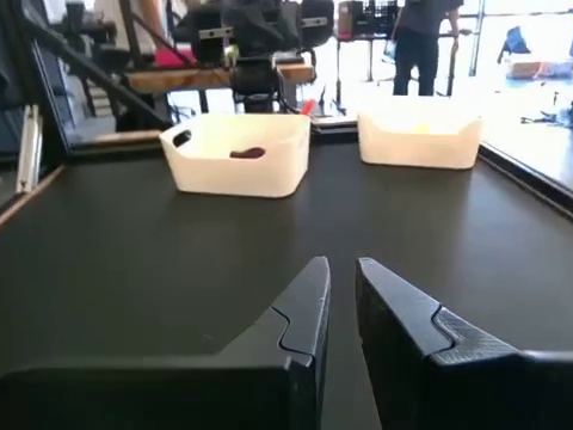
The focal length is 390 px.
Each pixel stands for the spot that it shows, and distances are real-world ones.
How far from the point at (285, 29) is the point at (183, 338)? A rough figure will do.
Roughly 15 inches.
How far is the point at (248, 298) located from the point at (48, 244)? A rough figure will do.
About 11 inches apart.
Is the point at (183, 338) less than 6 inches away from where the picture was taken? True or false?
False.
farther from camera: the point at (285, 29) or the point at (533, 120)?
The point at (533, 120) is further.
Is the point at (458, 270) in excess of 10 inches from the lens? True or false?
True.
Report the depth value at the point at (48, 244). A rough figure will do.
About 19 inches from the camera.
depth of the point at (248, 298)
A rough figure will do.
The depth is 14 inches.
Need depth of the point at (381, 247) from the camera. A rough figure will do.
It's 17 inches away.
